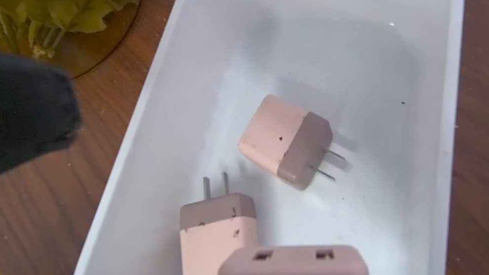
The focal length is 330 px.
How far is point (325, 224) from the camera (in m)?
0.208
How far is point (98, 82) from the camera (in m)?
0.299
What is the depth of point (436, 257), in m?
0.136
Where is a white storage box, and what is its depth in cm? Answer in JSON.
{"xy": [319, 18], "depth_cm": 25.1}
